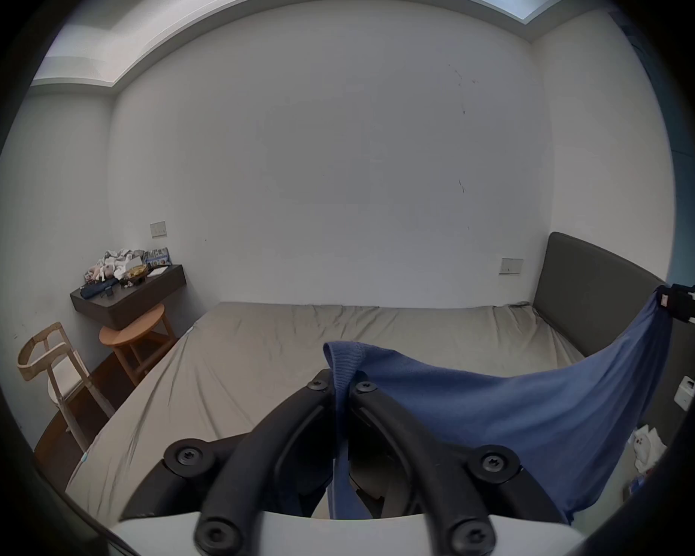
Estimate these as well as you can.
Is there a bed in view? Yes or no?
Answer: Yes
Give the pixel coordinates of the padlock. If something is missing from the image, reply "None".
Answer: None
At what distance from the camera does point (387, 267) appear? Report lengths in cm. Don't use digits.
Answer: One hundred four centimetres
